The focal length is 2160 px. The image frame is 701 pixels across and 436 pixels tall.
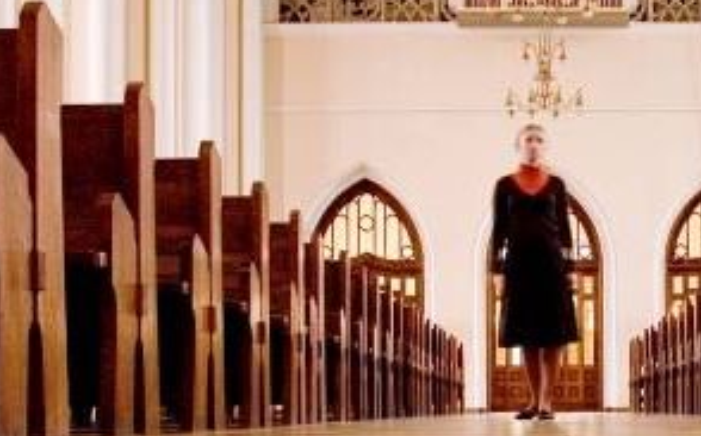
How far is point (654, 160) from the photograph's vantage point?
25.2 metres

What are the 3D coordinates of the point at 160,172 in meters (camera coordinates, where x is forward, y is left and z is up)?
(9.72, 0.85, 0.20)

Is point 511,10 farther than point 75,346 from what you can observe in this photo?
Yes

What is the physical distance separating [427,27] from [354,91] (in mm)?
1149

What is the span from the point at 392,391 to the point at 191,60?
406cm

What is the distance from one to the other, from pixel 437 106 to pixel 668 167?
2803 millimetres

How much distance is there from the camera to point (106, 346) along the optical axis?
6996 millimetres

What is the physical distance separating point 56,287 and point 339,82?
1928 cm

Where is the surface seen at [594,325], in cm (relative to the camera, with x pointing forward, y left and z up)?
(2572, -291, -128)

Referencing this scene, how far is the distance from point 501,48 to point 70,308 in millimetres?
18103

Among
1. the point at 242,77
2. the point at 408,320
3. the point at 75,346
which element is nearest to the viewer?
the point at 75,346

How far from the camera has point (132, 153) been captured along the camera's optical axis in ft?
25.4

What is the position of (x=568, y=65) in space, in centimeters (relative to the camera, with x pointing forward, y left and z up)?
(2520, -255, 178)

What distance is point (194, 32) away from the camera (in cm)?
2021

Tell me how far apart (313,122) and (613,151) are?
3.53 m

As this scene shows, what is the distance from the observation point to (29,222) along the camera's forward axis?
591cm

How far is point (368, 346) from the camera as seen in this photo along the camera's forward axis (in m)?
16.5

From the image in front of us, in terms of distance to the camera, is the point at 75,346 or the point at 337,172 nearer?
the point at 75,346

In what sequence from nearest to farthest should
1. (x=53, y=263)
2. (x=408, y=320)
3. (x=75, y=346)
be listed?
(x=53, y=263)
(x=75, y=346)
(x=408, y=320)

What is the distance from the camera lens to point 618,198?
25.2 meters

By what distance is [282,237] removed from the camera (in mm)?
12861

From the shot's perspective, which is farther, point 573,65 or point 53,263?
point 573,65

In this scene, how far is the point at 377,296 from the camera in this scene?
56.8 feet
